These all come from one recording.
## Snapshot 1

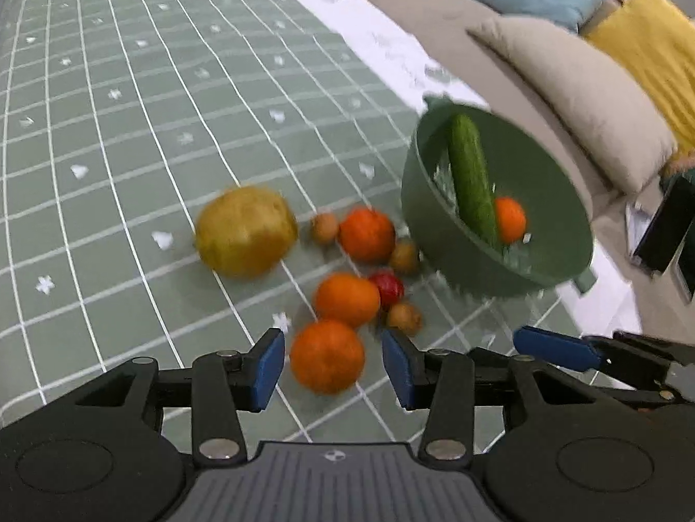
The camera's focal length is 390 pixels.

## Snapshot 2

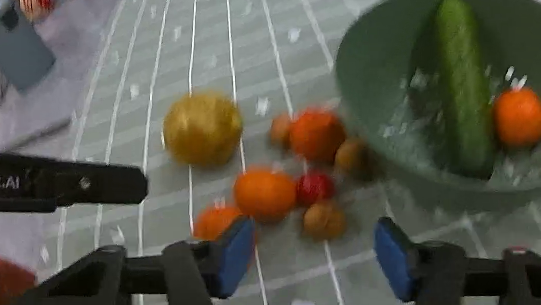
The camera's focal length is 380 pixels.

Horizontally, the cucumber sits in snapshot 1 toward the right.
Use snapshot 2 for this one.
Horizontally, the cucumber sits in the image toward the right.
